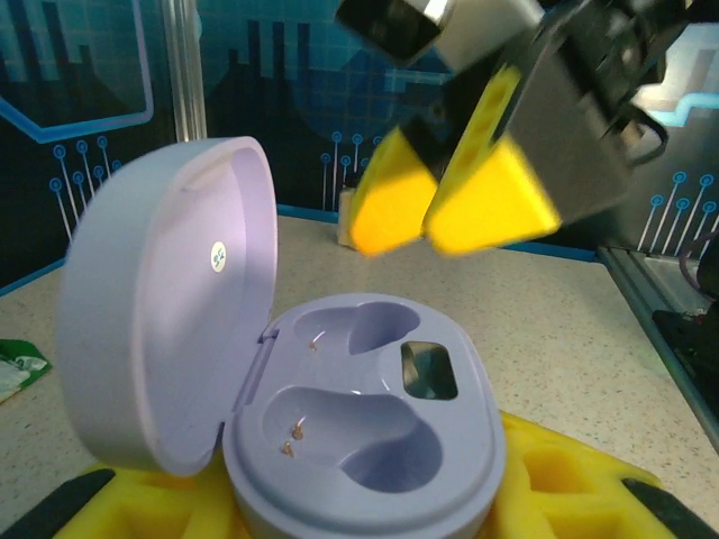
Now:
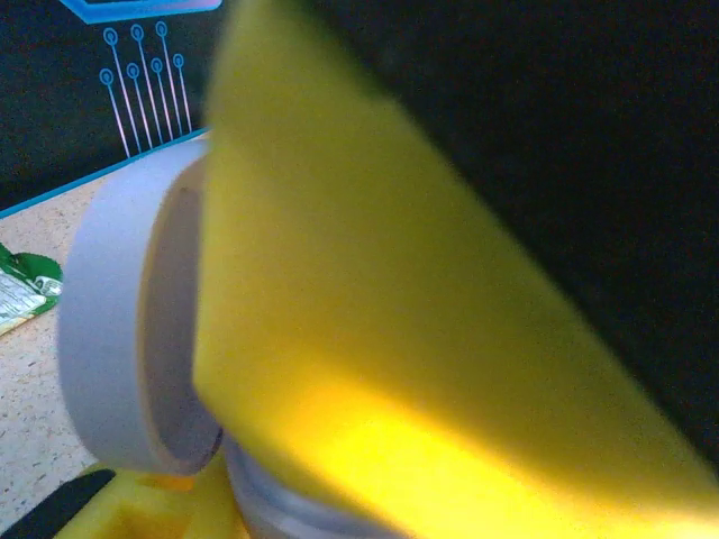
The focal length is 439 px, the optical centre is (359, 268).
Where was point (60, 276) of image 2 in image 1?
[38, 353]
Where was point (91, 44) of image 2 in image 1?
[43, 159]
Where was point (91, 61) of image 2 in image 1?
[43, 172]
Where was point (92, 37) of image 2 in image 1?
[44, 153]
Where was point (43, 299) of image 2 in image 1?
[27, 373]
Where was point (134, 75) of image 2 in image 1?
[79, 181]
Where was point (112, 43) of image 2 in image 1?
[61, 157]
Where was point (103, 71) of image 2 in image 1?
[53, 180]
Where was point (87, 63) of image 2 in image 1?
[38, 174]
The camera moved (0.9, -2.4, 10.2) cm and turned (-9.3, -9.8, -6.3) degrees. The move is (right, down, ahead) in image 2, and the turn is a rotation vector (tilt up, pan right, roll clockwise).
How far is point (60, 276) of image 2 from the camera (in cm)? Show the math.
In image 1: (38, 353)
Lens distortion: small
Corrected for the turn = (38, 353) rotated by (9.3, 9.8, 6.3) degrees = (141, 248)
Parallax in x = 141 - 60 = 81 px
Pixels from centre = 141 - 359 = -218 px
Depth = (focal length * move right - pixels from centre * move ahead) / parallax = (439 * 0.9 - (-218) * 10.2) / 81 = (395.1 - (-2223.6)) / 81 = 2618.7 / 81 = 32.3 cm
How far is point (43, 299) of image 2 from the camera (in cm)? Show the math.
In image 1: (27, 373)
Lens distortion: small
Corrected for the turn = (27, 373) rotated by (9.3, 9.8, 6.3) degrees = (132, 264)
Parallax in x = 132 - 43 = 89 px
Pixels from centre = 132 - 359 = -227 px
Depth = (focal length * move right - pixels from centre * move ahead) / parallax = (439 * 0.9 - (-227) * 10.2) / 89 = (395.1 - (-2315.4)) / 89 = 2710.5 / 89 = 30.5 cm
